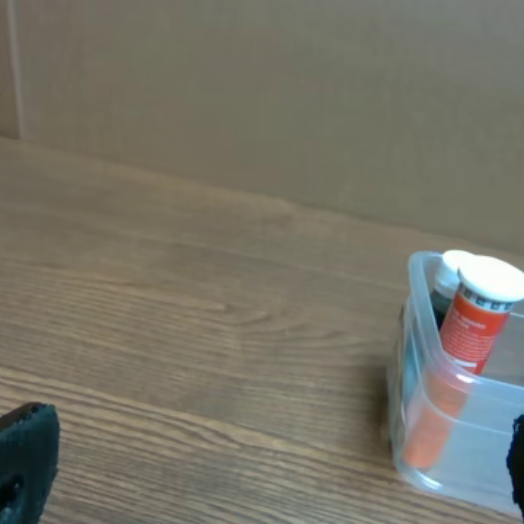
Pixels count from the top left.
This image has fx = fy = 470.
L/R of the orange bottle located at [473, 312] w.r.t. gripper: Right.
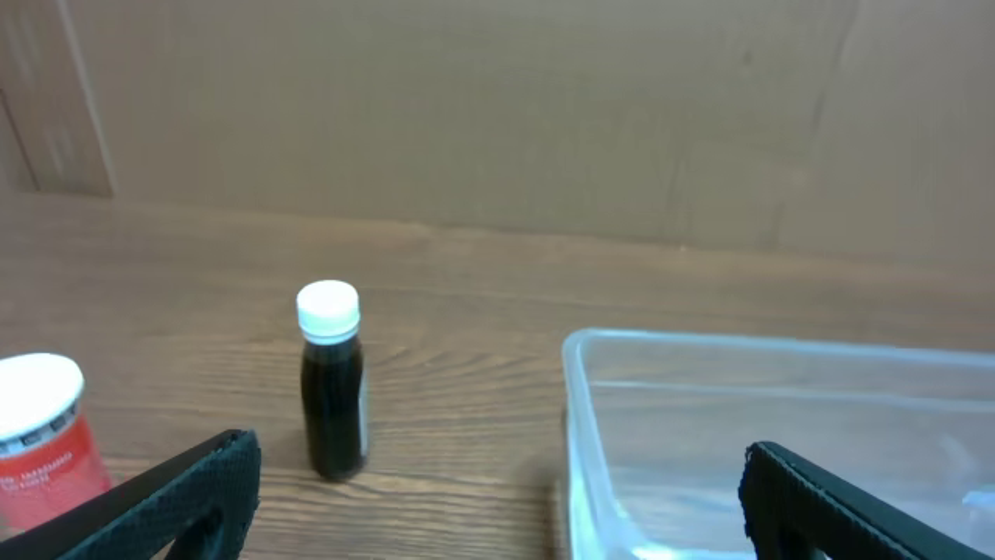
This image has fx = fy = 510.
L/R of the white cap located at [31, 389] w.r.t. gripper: Left.
